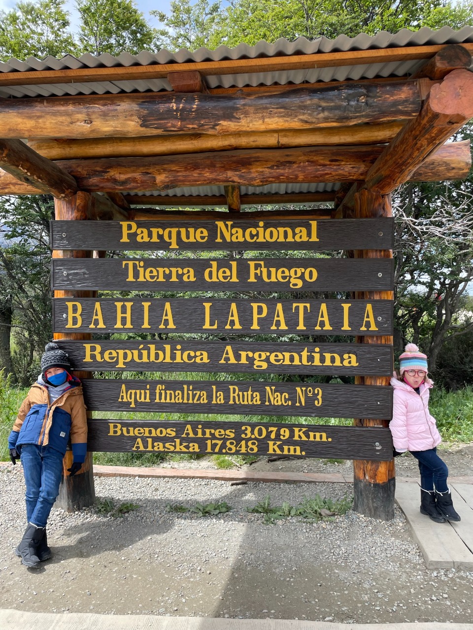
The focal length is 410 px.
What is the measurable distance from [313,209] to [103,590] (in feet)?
14.0

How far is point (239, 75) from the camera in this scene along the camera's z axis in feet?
8.91

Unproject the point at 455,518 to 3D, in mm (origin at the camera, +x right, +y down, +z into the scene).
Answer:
(1898, 1765, 3590)

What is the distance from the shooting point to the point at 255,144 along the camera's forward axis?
3.24 metres

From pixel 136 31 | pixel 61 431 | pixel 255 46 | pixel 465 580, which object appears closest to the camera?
pixel 255 46

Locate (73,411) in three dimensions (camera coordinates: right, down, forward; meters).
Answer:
(-1.44, 0.85, 3.67)

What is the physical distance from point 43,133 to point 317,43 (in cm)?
191

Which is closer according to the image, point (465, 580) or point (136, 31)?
point (465, 580)

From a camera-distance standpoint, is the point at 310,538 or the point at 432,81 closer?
the point at 432,81

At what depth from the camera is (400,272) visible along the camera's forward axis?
33.1 ft

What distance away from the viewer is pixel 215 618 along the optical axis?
258cm

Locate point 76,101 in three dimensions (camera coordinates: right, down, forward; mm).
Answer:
(-1108, -1479, 2861)

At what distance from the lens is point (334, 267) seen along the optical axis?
12.0ft

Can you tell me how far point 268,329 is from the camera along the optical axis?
369 centimetres

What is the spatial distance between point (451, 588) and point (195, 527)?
2073 mm

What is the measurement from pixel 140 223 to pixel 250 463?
11.9 feet

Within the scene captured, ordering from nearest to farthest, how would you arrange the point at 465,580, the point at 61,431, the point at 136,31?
the point at 465,580 < the point at 61,431 < the point at 136,31

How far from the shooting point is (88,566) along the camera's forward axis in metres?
3.20

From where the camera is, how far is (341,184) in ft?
15.8

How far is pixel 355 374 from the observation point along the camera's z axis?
3.61m

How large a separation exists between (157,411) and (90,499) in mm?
1226

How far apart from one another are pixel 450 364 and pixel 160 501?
368 inches

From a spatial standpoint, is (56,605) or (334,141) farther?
(334,141)
